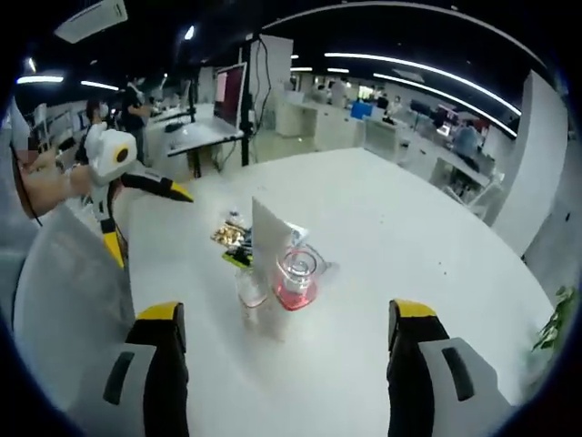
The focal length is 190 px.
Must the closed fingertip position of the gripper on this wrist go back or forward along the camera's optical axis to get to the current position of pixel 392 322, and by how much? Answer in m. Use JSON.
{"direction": "back", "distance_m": 0.041}

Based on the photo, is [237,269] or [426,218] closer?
[237,269]

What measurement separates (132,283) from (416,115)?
5352mm

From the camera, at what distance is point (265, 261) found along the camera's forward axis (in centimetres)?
20.3

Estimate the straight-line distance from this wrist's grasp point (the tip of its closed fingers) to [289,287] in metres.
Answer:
0.040

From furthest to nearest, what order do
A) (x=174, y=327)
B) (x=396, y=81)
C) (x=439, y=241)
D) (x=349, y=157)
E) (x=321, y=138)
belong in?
(x=396, y=81) → (x=321, y=138) → (x=349, y=157) → (x=439, y=241) → (x=174, y=327)

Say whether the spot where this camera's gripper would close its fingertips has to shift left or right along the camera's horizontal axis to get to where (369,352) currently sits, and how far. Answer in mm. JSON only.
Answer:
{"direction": "right", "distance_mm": 115}

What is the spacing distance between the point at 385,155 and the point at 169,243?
1969mm

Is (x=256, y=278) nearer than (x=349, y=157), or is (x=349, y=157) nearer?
(x=256, y=278)

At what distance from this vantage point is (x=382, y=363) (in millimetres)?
209

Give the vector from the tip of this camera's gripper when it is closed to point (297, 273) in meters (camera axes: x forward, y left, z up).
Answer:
(0.024, 0.003, 0.012)

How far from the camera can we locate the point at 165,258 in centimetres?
33.8

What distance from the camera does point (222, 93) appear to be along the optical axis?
634 mm

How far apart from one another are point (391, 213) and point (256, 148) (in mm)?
2828

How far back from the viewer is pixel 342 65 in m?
3.644

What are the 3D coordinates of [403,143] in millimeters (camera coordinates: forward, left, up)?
(1838, -1350, 893)

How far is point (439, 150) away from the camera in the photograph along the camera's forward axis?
1872 mm

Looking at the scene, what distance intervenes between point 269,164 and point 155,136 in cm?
150.8

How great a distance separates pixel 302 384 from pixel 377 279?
0.795ft

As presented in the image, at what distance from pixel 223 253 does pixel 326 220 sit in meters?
0.257

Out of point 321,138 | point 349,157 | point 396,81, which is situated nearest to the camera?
point 349,157

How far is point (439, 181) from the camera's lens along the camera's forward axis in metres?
1.821

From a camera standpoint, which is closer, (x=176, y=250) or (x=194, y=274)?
(x=194, y=274)

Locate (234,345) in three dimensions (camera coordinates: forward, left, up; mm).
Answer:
(231, 78, -184)

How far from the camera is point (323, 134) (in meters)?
2.746

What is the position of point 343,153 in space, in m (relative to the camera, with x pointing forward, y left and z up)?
(0.932, -0.287, 0.344)

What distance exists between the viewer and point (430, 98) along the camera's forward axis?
9.562ft
